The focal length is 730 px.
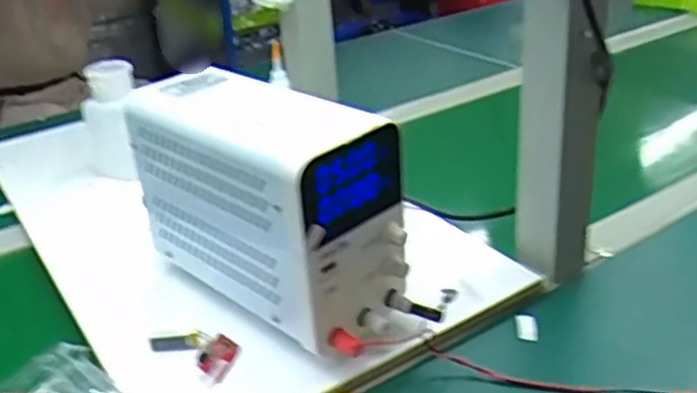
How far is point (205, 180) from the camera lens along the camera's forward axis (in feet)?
1.600

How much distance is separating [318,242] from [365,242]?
0.048 meters

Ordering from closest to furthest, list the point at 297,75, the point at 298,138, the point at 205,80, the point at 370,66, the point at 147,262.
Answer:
the point at 298,138
the point at 205,80
the point at 147,262
the point at 297,75
the point at 370,66

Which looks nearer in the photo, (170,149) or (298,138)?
(298,138)

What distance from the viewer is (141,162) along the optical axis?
54.5 cm

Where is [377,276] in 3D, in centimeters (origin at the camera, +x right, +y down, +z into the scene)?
(2.0, 5.4, 48.8)

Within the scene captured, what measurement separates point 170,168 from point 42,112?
1.847 meters

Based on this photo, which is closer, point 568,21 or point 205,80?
point 568,21

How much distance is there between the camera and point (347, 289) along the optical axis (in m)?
0.471

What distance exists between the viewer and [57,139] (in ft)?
2.694

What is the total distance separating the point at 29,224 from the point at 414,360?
470 millimetres

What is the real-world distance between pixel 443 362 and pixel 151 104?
0.274 m

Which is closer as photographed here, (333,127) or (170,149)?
(333,127)

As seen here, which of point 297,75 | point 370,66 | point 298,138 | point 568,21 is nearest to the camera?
point 298,138

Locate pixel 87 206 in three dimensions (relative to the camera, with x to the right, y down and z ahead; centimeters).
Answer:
(-26.8, 1.1, 74.6)

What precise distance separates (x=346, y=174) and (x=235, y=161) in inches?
2.85

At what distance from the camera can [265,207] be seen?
0.445 m

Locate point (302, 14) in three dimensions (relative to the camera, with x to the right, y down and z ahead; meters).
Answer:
(-0.049, -0.194, 0.774)

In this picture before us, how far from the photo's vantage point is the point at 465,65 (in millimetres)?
1158

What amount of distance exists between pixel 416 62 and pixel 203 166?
0.831 metres

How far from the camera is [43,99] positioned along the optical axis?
2126 millimetres

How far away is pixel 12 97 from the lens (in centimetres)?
219.3

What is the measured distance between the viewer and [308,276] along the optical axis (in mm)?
441
